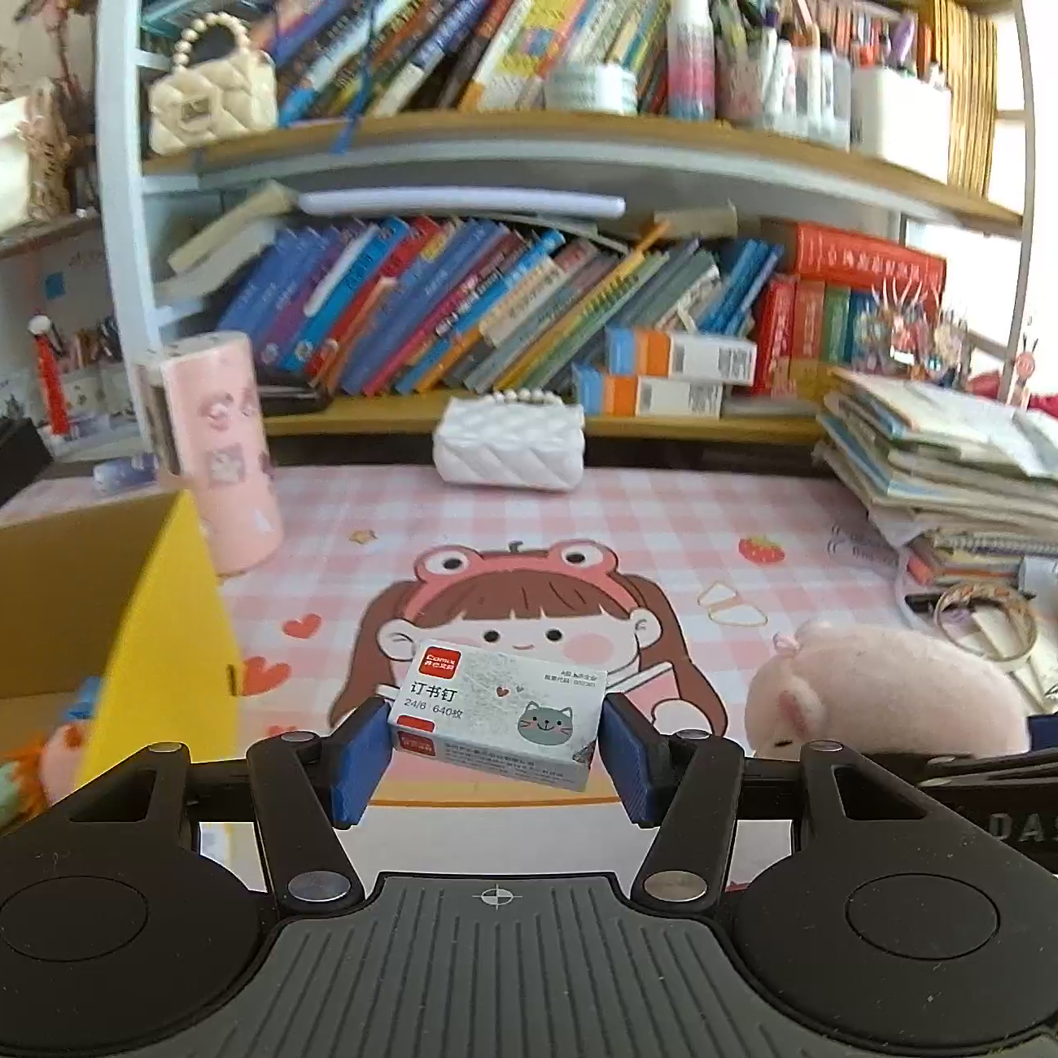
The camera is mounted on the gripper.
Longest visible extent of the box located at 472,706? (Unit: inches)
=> 1.8 in
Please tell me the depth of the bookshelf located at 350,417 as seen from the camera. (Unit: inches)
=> 22.5 in
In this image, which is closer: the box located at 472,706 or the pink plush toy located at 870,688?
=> the box
